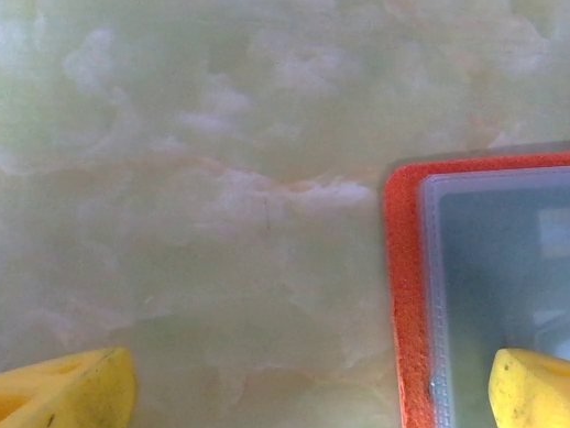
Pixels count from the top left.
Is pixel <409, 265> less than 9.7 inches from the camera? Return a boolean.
True
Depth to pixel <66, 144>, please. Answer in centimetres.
10.0 centimetres.
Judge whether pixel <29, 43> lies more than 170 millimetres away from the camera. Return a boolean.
False
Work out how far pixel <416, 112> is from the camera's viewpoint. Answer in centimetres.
10.4 centimetres.
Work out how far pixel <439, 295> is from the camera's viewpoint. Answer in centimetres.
10.0 centimetres.
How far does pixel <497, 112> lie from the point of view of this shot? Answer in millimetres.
106 millimetres.
